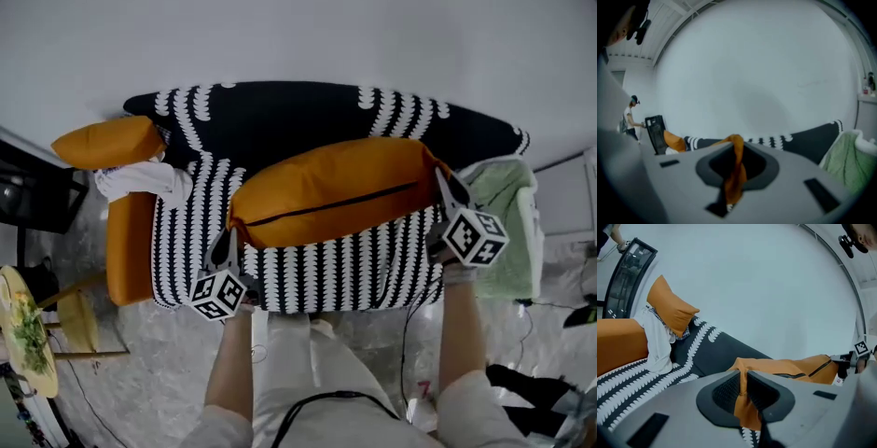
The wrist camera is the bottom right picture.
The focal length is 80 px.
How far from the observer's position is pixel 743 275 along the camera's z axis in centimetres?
46.6

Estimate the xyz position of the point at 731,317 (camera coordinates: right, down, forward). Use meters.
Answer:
(-0.040, -0.126, 0.506)

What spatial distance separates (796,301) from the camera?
0.476m

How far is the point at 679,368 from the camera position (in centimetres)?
38.3

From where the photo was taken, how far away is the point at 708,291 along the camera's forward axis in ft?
1.601

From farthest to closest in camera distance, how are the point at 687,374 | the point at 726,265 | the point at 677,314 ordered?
the point at 726,265 > the point at 687,374 > the point at 677,314

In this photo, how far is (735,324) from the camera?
1.674ft

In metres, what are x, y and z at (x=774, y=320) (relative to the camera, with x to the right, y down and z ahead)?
(0.265, -0.112, 0.502)

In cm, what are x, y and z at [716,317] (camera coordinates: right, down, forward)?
(-14.4, -12.4, 50.8)

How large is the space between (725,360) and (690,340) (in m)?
0.229

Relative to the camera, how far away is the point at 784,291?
1.543 ft

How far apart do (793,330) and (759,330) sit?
278 millimetres

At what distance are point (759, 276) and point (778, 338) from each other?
1.611ft

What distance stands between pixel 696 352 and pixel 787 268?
0.942 meters

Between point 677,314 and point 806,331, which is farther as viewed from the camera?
point 806,331

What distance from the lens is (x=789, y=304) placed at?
1.582ft

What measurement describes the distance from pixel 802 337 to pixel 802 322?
12.1 centimetres

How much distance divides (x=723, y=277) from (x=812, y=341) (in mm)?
924

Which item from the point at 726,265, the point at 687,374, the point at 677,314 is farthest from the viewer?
the point at 726,265

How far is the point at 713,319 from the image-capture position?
51.0cm

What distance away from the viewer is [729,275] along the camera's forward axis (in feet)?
1.538

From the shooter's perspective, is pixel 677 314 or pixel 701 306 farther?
pixel 701 306
